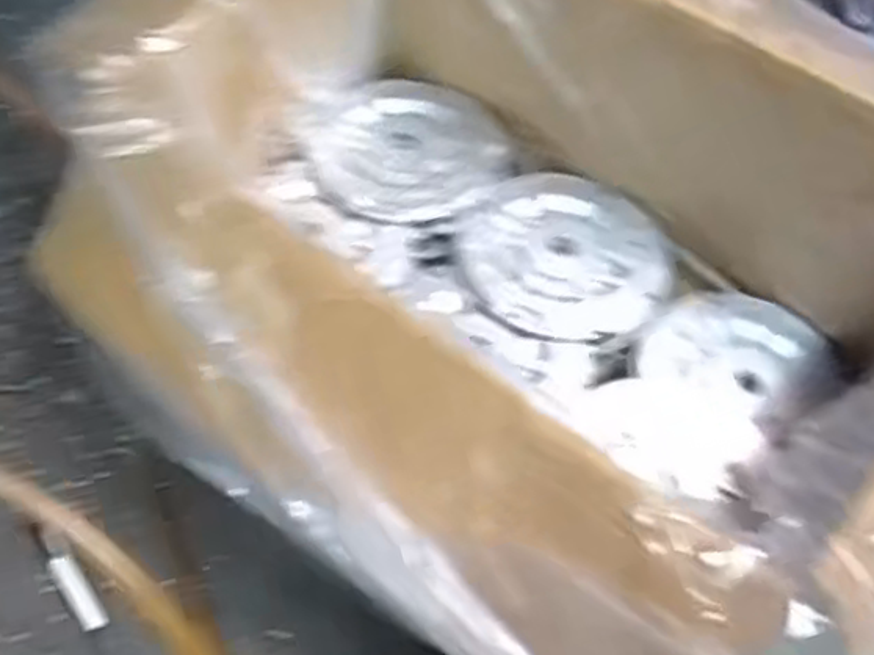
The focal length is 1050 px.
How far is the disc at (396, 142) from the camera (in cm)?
74.8
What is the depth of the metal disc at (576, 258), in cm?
70.9
